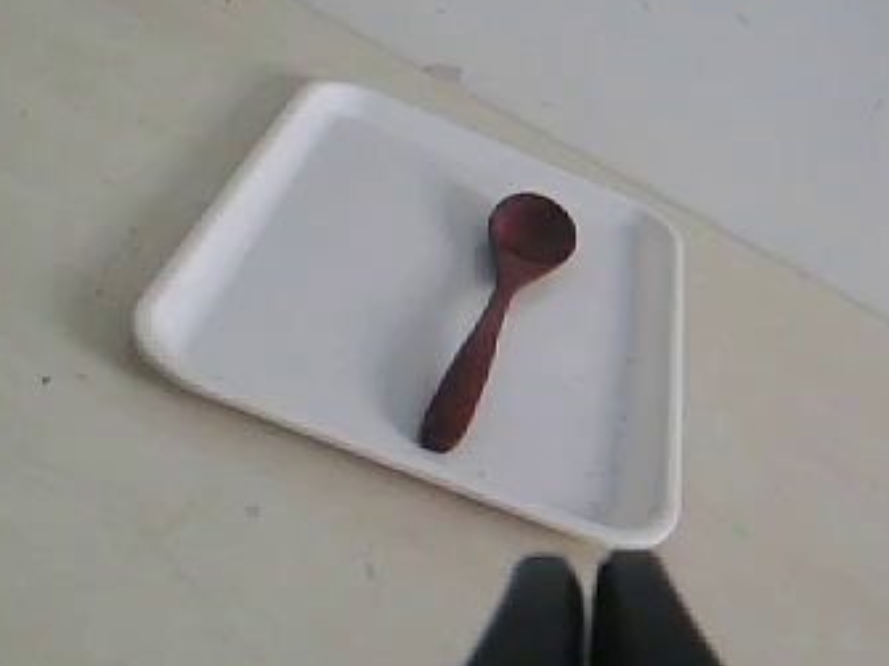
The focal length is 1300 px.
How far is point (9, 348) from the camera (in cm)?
40.7
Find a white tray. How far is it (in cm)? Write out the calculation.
Position in the image: (319, 301)
Opposite edges: (211, 212), (681, 400)
Apparent span = sqrt((681 - 211)^2 + (400 - 212)^2) = 506 px
True span ≈ 19.5 cm
Distance from the camera = focal length * true span / apparent span = 1300 * 19.5 / 506 = 50.1 cm
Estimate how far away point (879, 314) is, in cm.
69.1
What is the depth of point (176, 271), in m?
0.453
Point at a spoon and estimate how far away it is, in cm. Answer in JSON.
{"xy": [532, 232], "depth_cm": 57.4}
